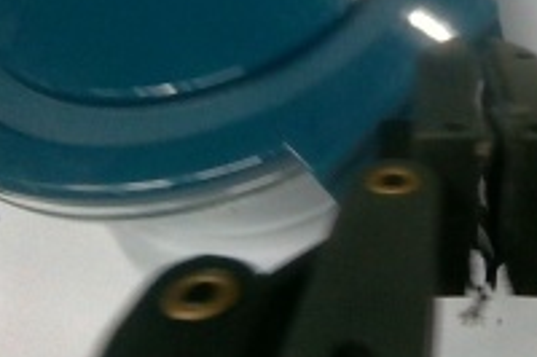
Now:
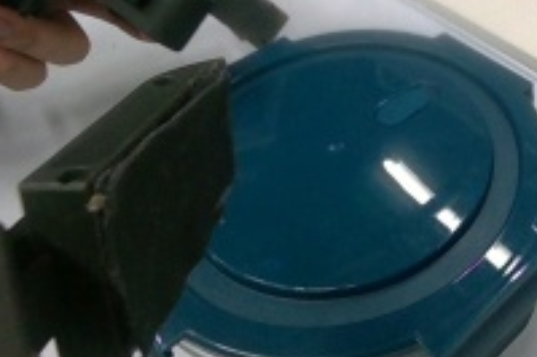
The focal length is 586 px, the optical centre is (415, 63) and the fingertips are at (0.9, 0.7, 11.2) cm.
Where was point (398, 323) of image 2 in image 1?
[267, 127]
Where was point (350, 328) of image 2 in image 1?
[198, 139]
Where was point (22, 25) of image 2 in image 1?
out of view
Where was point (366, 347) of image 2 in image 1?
[221, 163]
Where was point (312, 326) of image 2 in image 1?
[146, 141]
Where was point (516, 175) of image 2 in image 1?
out of view
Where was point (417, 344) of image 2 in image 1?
[291, 155]
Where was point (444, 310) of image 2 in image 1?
[333, 105]
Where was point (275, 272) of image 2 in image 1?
[93, 75]
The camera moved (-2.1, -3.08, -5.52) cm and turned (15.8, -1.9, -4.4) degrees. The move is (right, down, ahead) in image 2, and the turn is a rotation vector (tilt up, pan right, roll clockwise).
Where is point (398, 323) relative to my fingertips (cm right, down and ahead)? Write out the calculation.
In image 1: (267, 127)
Lens distortion: small
With the camera's turn undone = (267, 127) rotated by (-15.8, 1.9, 4.4) degrees = (267, 287)
Shift in x = 267 - 398 = -131 px
Pixels from centre = 267 - 415 = -148 px
Depth = (focal length · move right - pixels from centre · move ahead) / shift = (586 · (-2.1) - (-148) · (-5.52)) / (-131) = (-1230.6 - 816.96) / (-131) = -2047.56 / (-131) = 15.6 cm
Right of the camera = (x - centre x) · depth / focal length = (398 - 415) · 15.6 / 586 = -0.5 cm
Down from the camera = (y - centre y) · depth / focal length = (323 - 63) · 15.6 / 586 = 6.9 cm
Offset = (right, down, depth) - fingertips = (-0.5, 6.9, 15.6) - (0.9, 0.7, 11.2) = (-1.4, 6.2, 4.4) cm
Between the fingers? no
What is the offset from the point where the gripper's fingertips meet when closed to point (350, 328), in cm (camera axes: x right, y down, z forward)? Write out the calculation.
In image 1: (198, 139)
Lens distortion: small
With the camera's turn undone = (198, 139) rotated by (-15.8, 1.9, 4.4) degrees = (193, 294)
Shift in x = 193 - 350 = -157 px
Pixels from centre = 193 - 415 = -222 px
Depth = (focal length · move right - pixels from centre · move ahead) / shift = (586 · (-2.1) - (-222) · (-5.52)) / (-157) = (-1230.6 - 1225.44) / (-157) = -2456.04 / (-157) = 15.6 cm
Right of the camera = (x - centre x) · depth / focal length = (350 - 415) · 15.6 / 586 = -1.7 cm
Down from the camera = (y - centre y) · depth / focal length = (328 - 63) · 15.6 / 586 = 7.1 cm
Offset = (right, down, depth) - fingertips = (-1.7, 7.1, 15.6) - (0.9, 0.7, 11.2) = (-2.6, 6.4, 4.4) cm
Between the fingers? no
